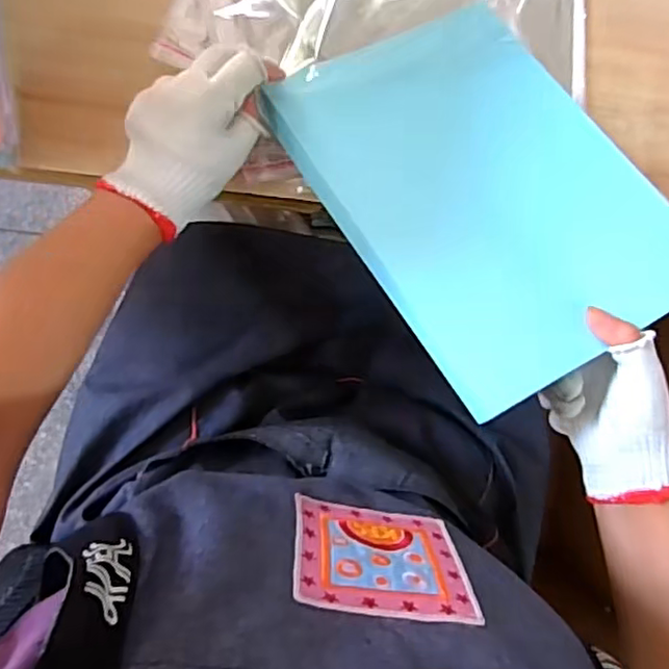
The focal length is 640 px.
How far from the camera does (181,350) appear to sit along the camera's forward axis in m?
0.554

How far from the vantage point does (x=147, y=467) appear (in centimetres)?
48.0

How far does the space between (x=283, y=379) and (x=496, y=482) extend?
0.675ft

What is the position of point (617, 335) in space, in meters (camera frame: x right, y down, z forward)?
(0.183, 0.000, 0.399)

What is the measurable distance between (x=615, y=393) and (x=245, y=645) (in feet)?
0.949

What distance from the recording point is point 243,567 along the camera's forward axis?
264 millimetres

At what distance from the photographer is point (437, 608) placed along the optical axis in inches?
10.67

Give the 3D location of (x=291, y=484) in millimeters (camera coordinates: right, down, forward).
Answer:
(-21, 79, 348)

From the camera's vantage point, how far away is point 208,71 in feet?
1.378

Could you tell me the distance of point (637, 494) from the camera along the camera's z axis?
1.330ft

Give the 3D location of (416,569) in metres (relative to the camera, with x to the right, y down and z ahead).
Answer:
(0.038, 0.105, 0.291)

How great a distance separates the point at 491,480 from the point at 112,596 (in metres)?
0.392

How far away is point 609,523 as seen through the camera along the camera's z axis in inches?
16.66

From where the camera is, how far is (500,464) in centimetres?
55.0

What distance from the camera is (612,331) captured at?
0.402 m

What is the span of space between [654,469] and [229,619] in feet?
0.957
